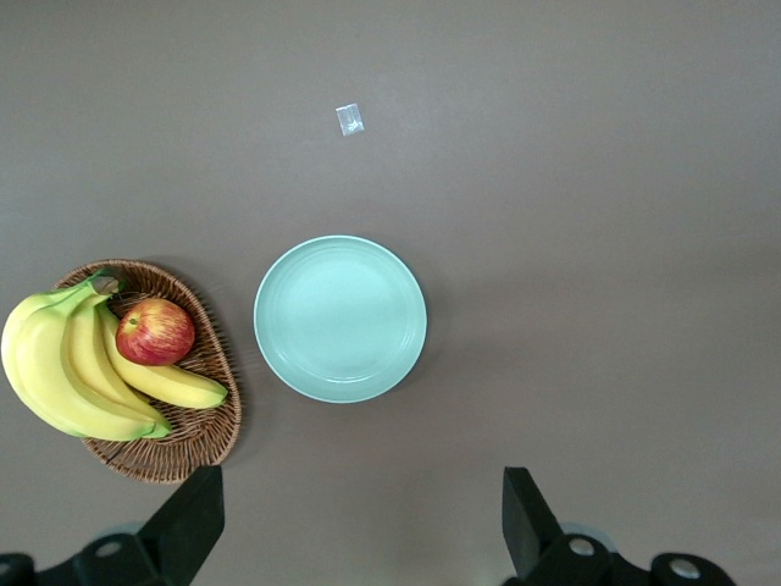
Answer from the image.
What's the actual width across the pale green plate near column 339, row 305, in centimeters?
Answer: About 19.6 cm, judging by the image.
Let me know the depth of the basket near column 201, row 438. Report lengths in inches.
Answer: 23.1 in, roughly.
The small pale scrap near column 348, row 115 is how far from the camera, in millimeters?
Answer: 520 mm from the camera.
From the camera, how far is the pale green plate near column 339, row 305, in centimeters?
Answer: I'd say 56.0 cm.
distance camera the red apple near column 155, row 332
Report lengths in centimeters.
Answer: Depth: 49.0 cm.
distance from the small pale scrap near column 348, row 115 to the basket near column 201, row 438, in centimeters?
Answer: Just about 42.7 cm.
